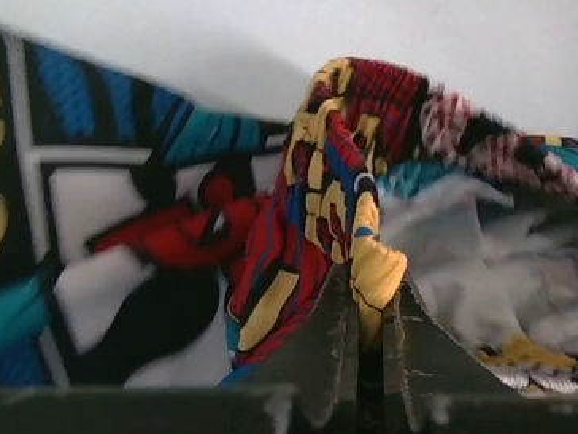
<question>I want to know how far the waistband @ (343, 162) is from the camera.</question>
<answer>5.5 inches</answer>
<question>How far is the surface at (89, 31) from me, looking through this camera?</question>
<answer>7.5 inches</answer>
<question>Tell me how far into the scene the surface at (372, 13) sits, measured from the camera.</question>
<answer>9.2 inches</answer>
